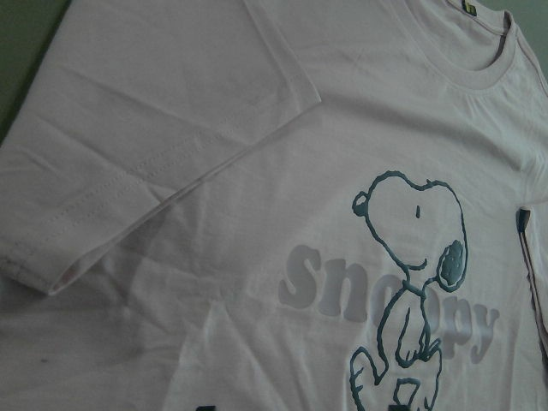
What's the range from the camera to the spot at pixel 448,253? A rough figure will do.
roughly 298 millimetres
depth check: the spot at pixel 203,367 beyond the spot at pixel 528,217? (Y/N)
N
Has the spot at pixel 169,312 got more than 260 millimetres of space between it and the camera? (Y/N)
N
Distance of the spot at pixel 208,104 from the lens? A rough figure will do.
roughly 205 millimetres
Judging from the image, how far is the spot at pixel 146,241 from the spot at pixel 528,217? A rough figure will do.
roughly 335 millimetres
Distance between the spot at pixel 169,312 and the spot at pixel 203,367 please
A rough figure will do.
roughly 32 millimetres
